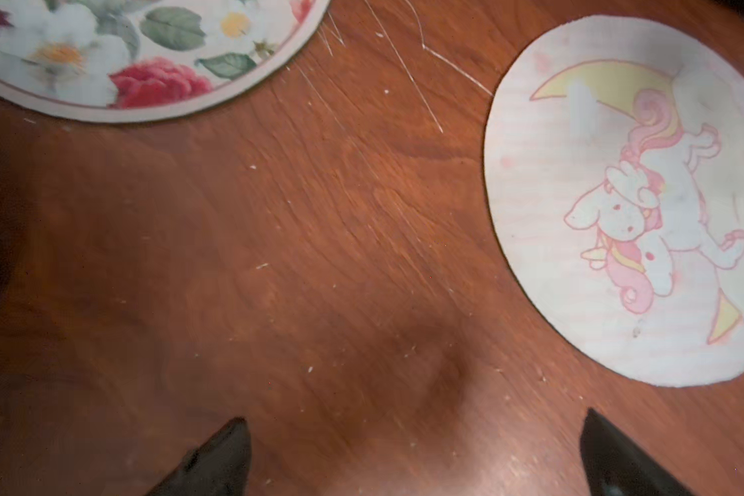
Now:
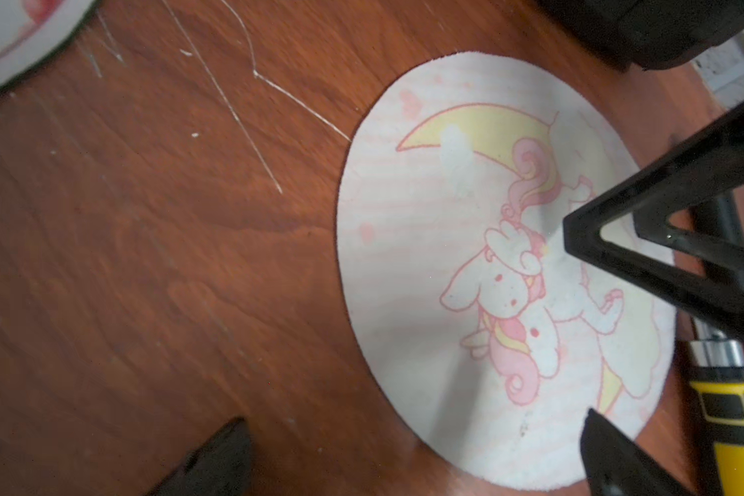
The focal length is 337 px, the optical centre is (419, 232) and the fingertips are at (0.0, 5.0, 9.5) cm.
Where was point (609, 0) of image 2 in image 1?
out of view
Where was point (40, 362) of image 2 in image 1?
[309, 228]
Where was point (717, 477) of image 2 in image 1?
out of view
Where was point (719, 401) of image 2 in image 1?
out of view
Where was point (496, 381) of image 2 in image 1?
[611, 290]
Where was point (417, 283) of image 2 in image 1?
[545, 204]
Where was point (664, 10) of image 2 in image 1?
out of view
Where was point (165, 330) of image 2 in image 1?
[372, 218]
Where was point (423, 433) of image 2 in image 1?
[549, 318]
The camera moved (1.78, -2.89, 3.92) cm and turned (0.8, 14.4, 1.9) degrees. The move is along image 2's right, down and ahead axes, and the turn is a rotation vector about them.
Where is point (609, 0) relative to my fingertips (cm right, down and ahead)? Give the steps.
Match in image 1: out of view, so can't triangulate
Depth by eye: about 19.3 cm
Right of the camera: about 11.0 cm
Down from the camera: about -12.5 cm
Offset = (right, down, depth) - fingertips = (11.0, -12.5, 19.3) - (0.0, 5.0, 9.5) = (11.0, -17.5, 9.8) cm
Between the fingers? no
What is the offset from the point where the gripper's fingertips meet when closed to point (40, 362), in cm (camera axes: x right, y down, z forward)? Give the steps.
Match in image 1: (309, 228)
Lens distortion: small
Corrected for the turn = (309, 228) rotated by (-0.8, -14.4, -1.9) degrees = (205, 238)
Shift in x = 205 - 40 = 165 px
Pixels from centre = 205 - 419 = -214 px
Depth = (focal length * move right - pixels from centre * move ahead) / shift = (337 * 1.78 - (-214) * 3.92) / 165 = (599.86 - (-838.88)) / 165 = 1438.74 / 165 = 8.7 cm
Right of the camera: about -9.9 cm
Down from the camera: about 3.1 cm
Offset = (right, down, depth) - fingertips = (-9.9, 3.1, 8.7) - (0.0, 5.0, 9.5) = (-9.9, -1.9, -0.8) cm
Between the fingers? no
